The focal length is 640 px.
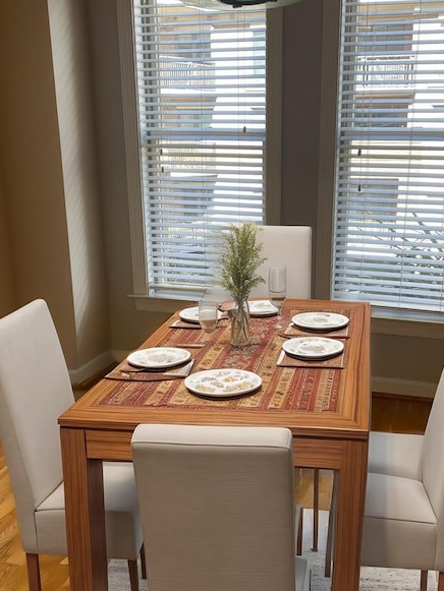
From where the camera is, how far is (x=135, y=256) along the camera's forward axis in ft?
13.7

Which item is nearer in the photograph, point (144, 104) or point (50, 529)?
point (50, 529)

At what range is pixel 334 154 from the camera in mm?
3610

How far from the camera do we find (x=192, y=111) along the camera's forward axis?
387 cm

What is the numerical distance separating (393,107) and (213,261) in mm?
1361

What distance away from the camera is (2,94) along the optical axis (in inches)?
149

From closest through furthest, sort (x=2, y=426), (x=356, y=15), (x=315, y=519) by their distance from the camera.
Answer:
(x=2, y=426) → (x=315, y=519) → (x=356, y=15)

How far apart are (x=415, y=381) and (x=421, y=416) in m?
0.28

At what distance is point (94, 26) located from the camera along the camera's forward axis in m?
3.92

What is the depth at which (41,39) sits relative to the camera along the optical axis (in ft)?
11.9

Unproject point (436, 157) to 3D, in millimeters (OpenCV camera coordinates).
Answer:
(1163, -750, 3445)

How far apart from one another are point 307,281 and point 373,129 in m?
1.14

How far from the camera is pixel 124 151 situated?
159 inches

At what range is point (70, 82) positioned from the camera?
3.80 metres

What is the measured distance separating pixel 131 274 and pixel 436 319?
1935 mm

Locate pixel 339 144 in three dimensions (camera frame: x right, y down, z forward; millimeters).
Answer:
(665, -849, 3616)

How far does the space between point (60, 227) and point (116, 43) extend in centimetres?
114

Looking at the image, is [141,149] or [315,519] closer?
[315,519]

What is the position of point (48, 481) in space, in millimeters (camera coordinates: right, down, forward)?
(-499, 537, 1857)

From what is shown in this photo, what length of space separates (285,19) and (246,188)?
944mm

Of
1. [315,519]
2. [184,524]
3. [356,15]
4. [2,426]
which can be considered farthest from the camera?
[356,15]

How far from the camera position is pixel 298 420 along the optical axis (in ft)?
4.99

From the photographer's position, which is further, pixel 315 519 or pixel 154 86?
pixel 154 86
